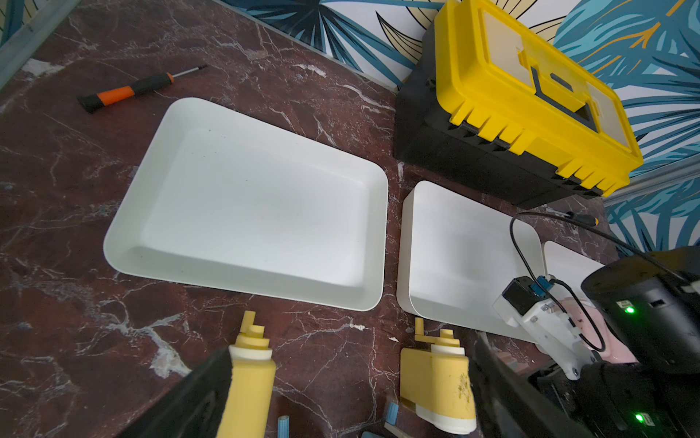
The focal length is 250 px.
Give the two-axis move, ignoring depth, that centers the gripper on the toolbox near column 509, row 120. Measure in cm. Roughly is fine.
20cm right / 5cm up

Give the lateral move that would center the gripper on the screwdriver near column 154, row 83. Measure in cm. Roughly is fine.
23cm left

What is the forward (approach-axis) distance from the jaw tips to the toolbox near column 509, row 120? Measure in cm. Roughly is fine.
26cm

How far away does the screwdriver near column 154, row 83 sit from the point where this was shot? Measure in cm. Roughly is fine.
29cm

